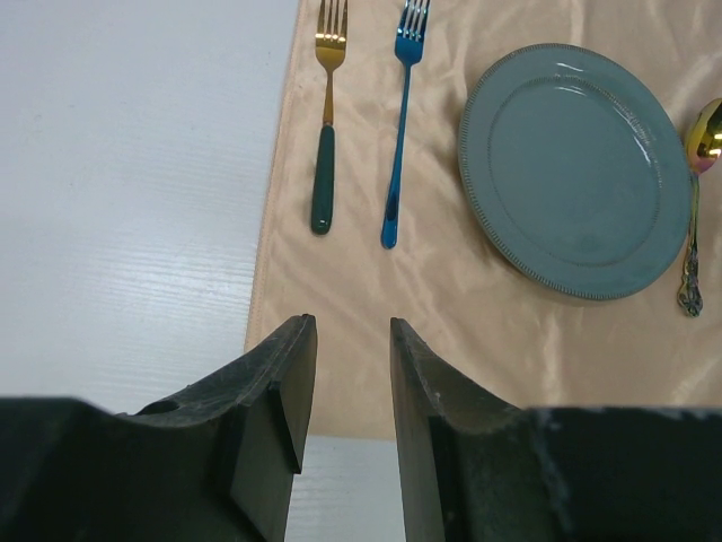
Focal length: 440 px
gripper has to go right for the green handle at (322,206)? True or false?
false
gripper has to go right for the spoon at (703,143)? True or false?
true
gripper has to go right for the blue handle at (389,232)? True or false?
true
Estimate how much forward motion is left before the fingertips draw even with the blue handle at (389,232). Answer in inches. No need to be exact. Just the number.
6
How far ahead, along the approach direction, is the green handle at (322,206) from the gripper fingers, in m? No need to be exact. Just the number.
0.15
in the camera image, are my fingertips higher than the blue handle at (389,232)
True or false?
false
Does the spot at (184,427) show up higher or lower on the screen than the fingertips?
lower
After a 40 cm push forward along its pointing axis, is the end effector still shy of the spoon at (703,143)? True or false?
false
